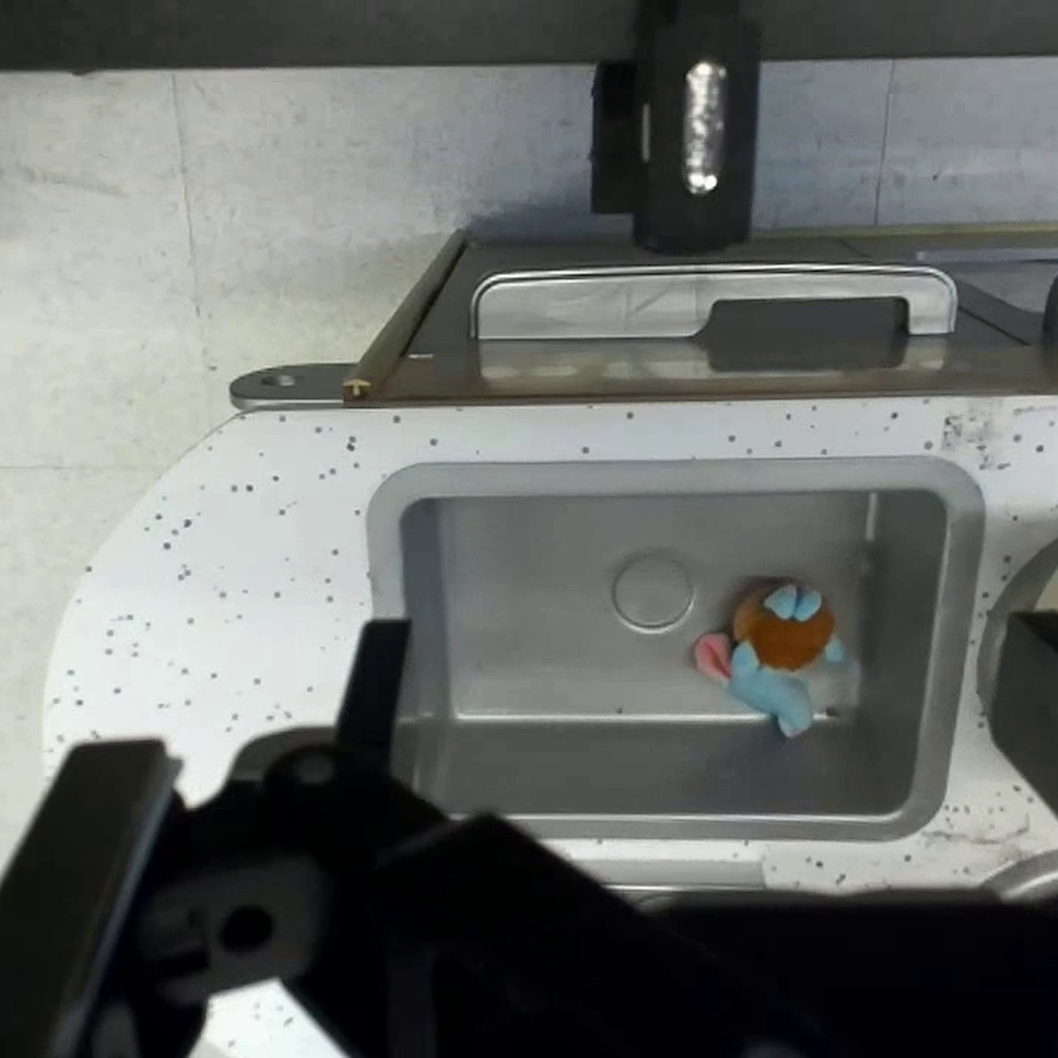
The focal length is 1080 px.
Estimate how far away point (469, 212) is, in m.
1.019
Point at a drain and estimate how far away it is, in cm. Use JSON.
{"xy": [651, 589], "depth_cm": 53.7}
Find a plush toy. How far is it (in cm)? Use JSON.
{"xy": [756, 663], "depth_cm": 53.9}
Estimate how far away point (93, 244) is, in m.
1.070
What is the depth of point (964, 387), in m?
0.445
